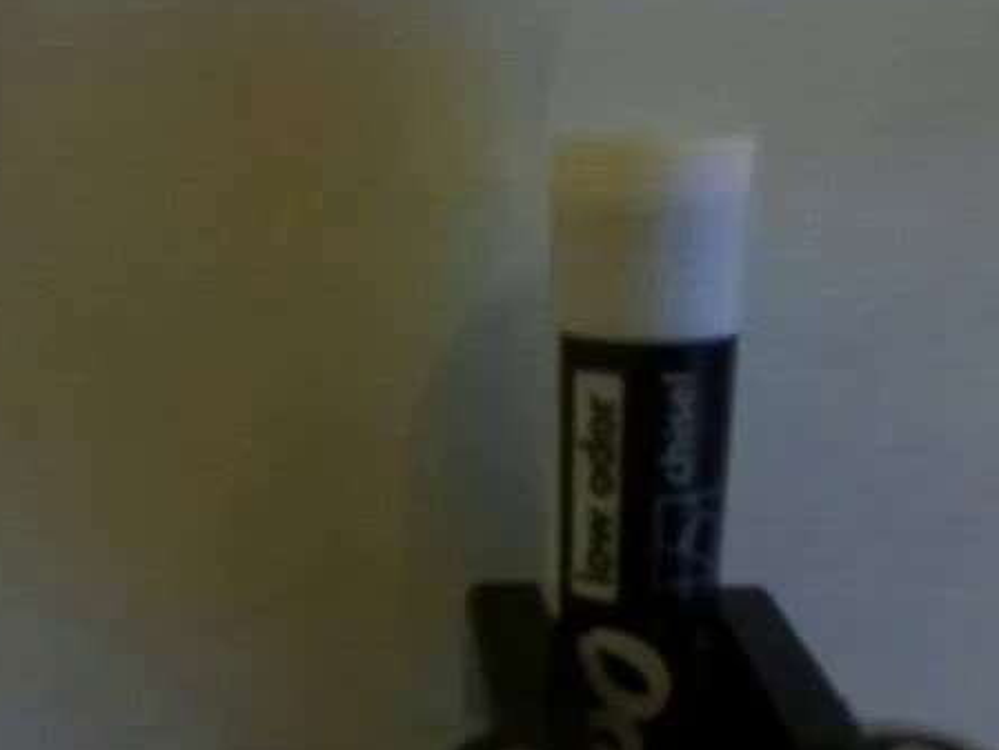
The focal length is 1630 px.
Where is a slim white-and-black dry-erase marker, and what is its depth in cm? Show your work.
Pixel: (644, 188)
Endpoints: (555, 497), (724, 510)
Size in the image = sqrt((724 - 555)**2 + (510 - 497)**2) = 169 px
Real size ~ 1.6 cm
Distance from the camera = focal length * real size / size in the image = 1630 * 1.6 / 169 = 15.4 cm
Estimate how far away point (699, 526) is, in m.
0.154
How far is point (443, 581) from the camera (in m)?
0.184
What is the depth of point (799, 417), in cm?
18.0
